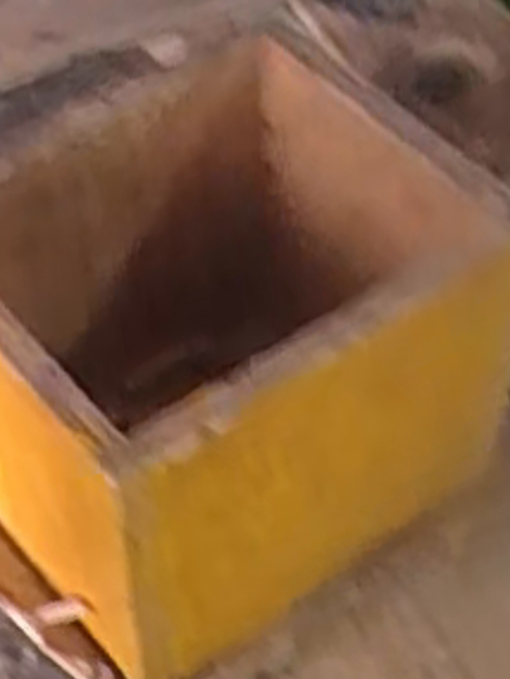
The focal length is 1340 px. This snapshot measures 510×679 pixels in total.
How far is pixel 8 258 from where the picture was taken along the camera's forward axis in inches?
23.79

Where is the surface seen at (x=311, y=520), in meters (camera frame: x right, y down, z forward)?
(0.024, 0.076, 0.560)

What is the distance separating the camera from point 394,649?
2.013ft

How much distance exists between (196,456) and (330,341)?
7.4 centimetres

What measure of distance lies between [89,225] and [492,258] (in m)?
0.186

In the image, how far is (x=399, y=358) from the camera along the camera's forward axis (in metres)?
0.529

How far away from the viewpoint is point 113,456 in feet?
1.536

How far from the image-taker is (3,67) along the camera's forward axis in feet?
2.459

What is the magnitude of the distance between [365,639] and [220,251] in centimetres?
21.4

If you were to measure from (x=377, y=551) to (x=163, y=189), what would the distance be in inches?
7.80

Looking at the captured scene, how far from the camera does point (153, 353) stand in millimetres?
742

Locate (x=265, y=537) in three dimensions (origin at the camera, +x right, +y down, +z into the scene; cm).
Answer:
(0.5, 8.1, 54.8)

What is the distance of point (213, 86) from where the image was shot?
618mm

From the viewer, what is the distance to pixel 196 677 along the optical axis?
59.2 centimetres

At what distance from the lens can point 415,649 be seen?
2.015ft

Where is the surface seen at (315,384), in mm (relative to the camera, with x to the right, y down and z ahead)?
(22, 17, 503)
